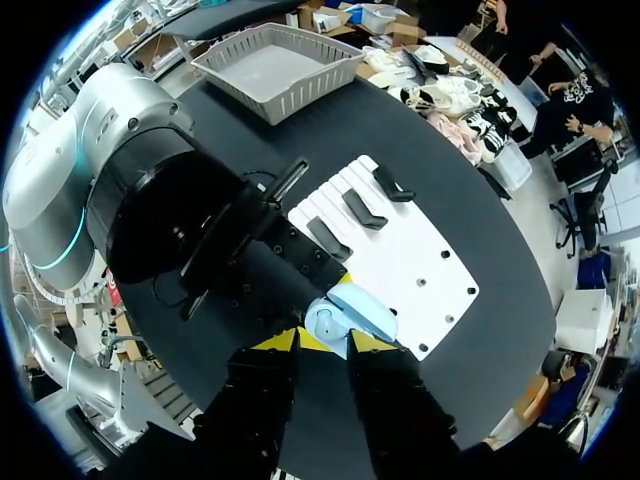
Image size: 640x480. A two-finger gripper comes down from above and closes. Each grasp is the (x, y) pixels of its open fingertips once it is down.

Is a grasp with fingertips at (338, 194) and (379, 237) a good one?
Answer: Yes

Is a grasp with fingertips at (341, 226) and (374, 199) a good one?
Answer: Yes

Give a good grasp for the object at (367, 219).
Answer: [[349, 223], [370, 204]]

